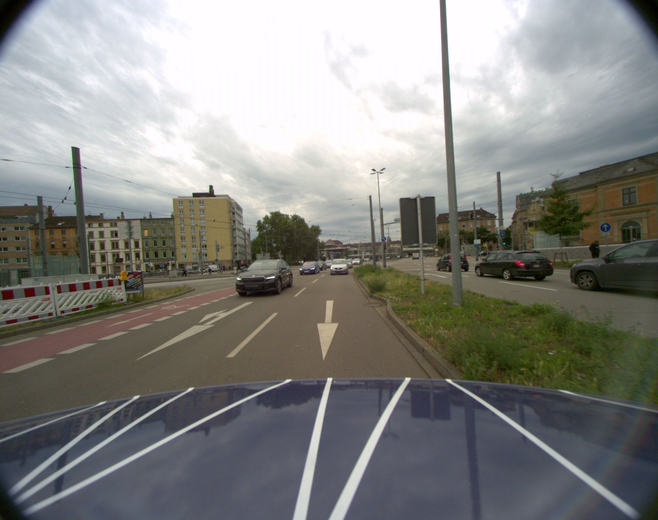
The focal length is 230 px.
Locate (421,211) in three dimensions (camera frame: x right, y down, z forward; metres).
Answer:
(3.02, -1.68, 7.62)

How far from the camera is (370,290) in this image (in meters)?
9.03

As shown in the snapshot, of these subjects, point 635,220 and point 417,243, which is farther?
point 635,220

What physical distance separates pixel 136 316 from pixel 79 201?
7.44 metres

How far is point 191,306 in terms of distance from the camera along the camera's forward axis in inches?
353

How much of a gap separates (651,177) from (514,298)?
45870 millimetres

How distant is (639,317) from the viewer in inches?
203

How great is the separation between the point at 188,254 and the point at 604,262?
3214 inches

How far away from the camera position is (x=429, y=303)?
23.4 feet

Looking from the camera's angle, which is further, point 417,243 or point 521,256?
point 521,256

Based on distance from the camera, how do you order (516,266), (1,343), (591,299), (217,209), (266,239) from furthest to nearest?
(266,239) > (217,209) > (516,266) > (591,299) > (1,343)

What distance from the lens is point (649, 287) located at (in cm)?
605

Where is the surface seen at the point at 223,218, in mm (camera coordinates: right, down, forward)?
(-33136, -13762, 71908)

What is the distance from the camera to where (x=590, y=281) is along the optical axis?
7472 millimetres

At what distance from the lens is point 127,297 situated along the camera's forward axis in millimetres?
9549

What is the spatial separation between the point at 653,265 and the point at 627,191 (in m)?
45.2

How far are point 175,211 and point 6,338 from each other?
253 feet

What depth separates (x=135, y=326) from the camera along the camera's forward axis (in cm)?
635

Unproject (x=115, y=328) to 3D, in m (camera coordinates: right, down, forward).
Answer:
(-5.86, 1.79, 6.31)

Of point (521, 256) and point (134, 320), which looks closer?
point (134, 320)

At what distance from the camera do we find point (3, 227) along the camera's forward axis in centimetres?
6314

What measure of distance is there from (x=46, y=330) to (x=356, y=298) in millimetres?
9326

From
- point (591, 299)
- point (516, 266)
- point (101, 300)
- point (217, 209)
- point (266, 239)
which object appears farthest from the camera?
point (266, 239)
